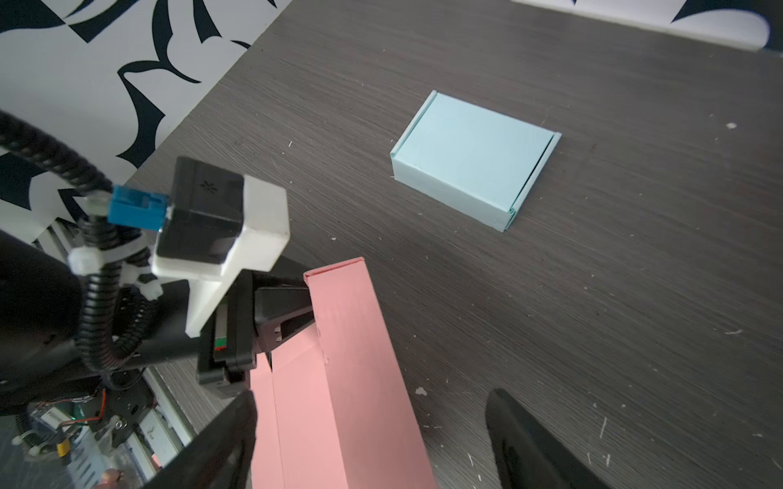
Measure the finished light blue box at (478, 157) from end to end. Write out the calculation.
Physical size ≈ 15.5 cm
Opposite edges: (409, 123), (533, 184)
Size in pixels = √((533 - 409)² + (184 - 123)²) = 138 px
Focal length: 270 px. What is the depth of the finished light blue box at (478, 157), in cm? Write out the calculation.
Depth = focal length × physical size / size in pixels = 270 × 15.5 / 138 = 30.3 cm
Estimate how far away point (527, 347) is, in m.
0.26
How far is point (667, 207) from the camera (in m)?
0.28
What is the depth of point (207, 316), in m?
0.14
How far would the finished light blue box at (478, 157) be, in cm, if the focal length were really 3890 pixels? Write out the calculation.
Depth = focal length × physical size / size in pixels = 3890 × 15.5 / 138 = 436.9 cm
